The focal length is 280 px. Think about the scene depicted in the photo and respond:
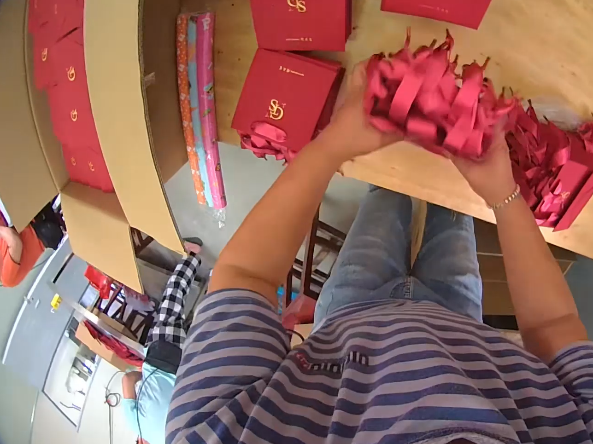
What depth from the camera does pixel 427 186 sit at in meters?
0.54

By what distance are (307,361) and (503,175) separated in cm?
31.3

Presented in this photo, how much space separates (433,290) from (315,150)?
0.37 m

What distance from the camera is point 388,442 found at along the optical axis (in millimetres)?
127

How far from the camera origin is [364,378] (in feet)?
0.62

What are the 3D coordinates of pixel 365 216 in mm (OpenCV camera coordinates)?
(161, -12, 648)

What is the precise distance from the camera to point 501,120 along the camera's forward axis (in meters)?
0.26

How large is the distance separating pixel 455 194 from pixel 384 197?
189 millimetres

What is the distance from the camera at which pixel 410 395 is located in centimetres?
15.4

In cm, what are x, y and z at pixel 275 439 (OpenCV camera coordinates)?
(-2.4, 13.4, 14.0)

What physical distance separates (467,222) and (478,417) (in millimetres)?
602

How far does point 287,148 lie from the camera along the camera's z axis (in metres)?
0.46

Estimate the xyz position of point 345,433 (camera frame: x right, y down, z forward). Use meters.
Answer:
(0.021, 0.139, 0.148)

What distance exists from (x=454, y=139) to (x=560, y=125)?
286mm

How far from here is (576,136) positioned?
31.5 centimetres

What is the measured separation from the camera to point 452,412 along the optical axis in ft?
0.41

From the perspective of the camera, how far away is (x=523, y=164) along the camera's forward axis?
35.5 cm
